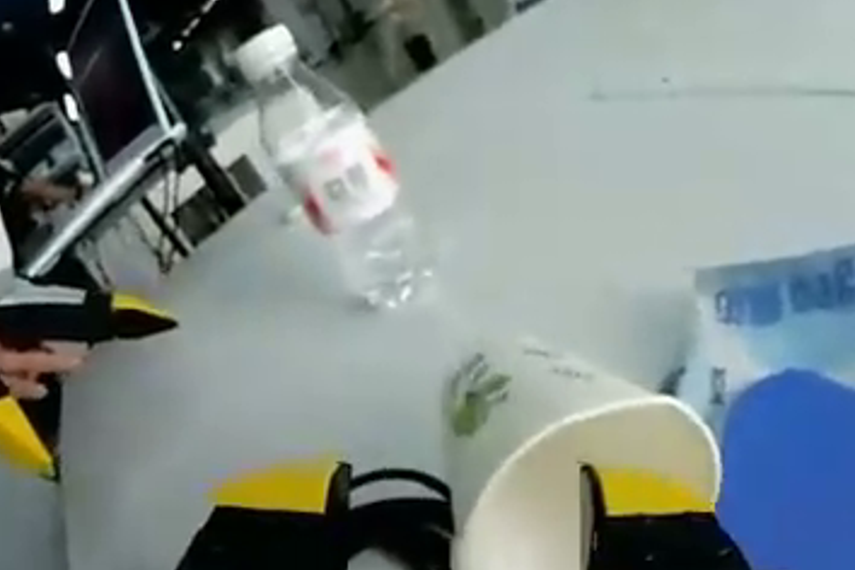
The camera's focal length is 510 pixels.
Before I do anything, I need to know how wide the bottle seen at (332, 160) is.
=> 5 cm
I want to know how far the paper cup is from the camera.
=> 11 cm
Depth estimate for the white cap seen at (271, 49), please.
=> 24 cm
